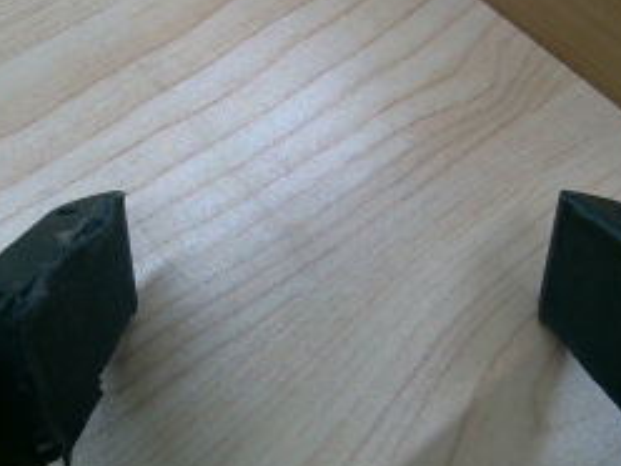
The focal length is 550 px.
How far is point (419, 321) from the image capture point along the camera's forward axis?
0.099 metres

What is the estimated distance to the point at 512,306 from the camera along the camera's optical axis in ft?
0.332

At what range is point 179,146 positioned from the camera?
11.5cm

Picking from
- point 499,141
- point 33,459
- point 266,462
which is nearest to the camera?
point 33,459

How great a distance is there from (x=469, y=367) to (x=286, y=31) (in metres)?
0.086

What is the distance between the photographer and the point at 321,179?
11.2 cm

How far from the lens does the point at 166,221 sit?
10.7 centimetres

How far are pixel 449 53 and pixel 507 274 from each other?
5.5 cm

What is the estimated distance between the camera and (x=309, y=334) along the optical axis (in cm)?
9.8

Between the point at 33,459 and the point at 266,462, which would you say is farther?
the point at 266,462

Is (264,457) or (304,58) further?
(304,58)

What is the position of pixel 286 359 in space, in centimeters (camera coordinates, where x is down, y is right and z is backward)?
(2.2, -0.4, -9.6)

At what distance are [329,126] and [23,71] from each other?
2.78 inches

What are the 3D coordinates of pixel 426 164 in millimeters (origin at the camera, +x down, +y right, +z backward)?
(-14, 24, -114)

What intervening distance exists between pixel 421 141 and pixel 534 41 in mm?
41

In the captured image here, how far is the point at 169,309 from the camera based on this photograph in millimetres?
99

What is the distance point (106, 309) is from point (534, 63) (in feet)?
0.352

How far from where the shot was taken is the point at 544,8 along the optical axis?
12.2 cm

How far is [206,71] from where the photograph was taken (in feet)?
0.405

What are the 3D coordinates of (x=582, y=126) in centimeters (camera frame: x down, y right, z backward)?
(-2.3, 5.9, -11.9)

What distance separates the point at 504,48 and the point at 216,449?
0.107 m

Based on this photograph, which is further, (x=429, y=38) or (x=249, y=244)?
(x=429, y=38)

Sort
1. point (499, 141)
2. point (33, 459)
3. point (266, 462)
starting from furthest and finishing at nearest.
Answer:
point (499, 141) > point (266, 462) > point (33, 459)
